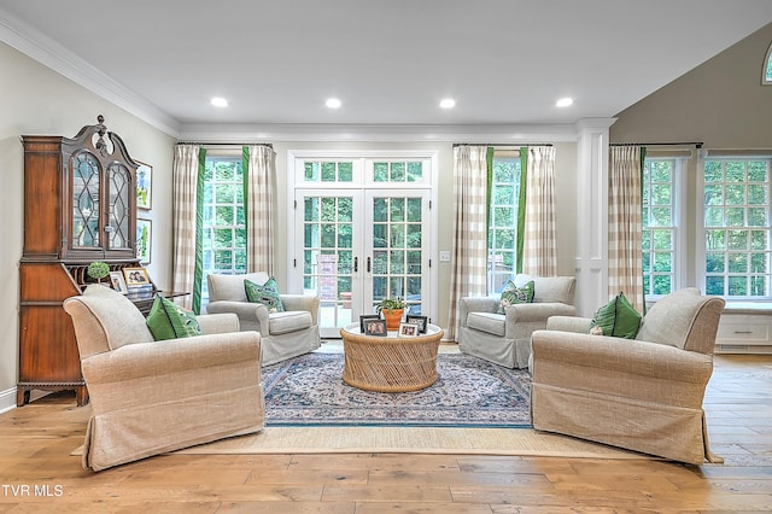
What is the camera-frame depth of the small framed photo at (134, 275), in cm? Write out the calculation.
Edges: (124, 277), (149, 277)
Real size across the line of sight: about 21.9 cm
Apparent size = 149 - 124 = 25 px
Focal length: about 430 px
Distance from the camera = focal length * real size / apparent size = 430 * 21.9 / 25 = 376.7 cm
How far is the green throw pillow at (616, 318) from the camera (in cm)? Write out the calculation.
Edges: (592, 319), (642, 319)
Real size across the line of sight: about 30.4 cm
Apparent size = 642 - 592 = 50 px
Distance from the camera = focal length * real size / apparent size = 430 * 30.4 / 50 = 261.4 cm
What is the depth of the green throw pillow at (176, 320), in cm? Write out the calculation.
Edges: (145, 322), (198, 322)
Real size across the line of sight: about 31.4 cm
Apparent size = 198 - 145 = 53 px
Distance from the camera = focal length * real size / apparent size = 430 * 31.4 / 53 = 254.8 cm
